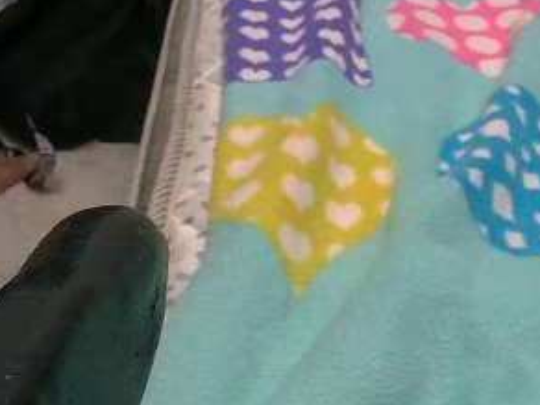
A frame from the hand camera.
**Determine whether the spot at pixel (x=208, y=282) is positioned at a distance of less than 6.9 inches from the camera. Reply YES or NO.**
NO

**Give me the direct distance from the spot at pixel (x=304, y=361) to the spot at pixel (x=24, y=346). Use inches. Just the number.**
9.4

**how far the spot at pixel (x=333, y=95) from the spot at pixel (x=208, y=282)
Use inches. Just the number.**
6.7

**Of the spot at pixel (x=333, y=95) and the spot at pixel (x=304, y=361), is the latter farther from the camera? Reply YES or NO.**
NO

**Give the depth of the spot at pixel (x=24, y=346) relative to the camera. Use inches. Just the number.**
2.7

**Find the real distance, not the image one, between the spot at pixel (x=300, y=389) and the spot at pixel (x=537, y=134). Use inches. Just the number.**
9.4

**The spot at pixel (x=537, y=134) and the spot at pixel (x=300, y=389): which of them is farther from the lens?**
spot at pixel (x=537, y=134)

